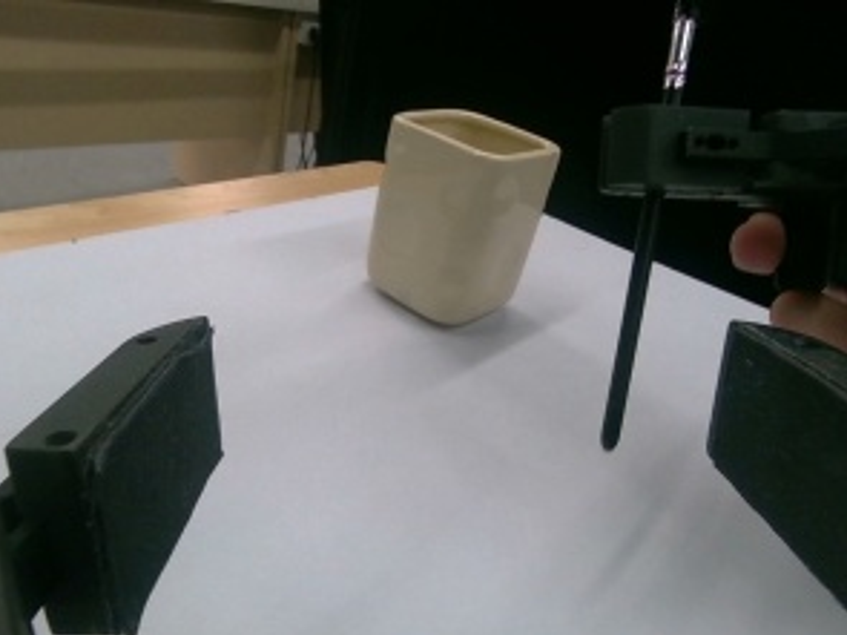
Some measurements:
Q1. What's the cup @ (466, 179)'s width? Tell me briefly.
A1. About 3.8 in, judging by the image.

Q2. Say the depth of the cup @ (466, 179). Tell me briefly.
A2. The cup @ (466, 179) sits about 12.8 in away.

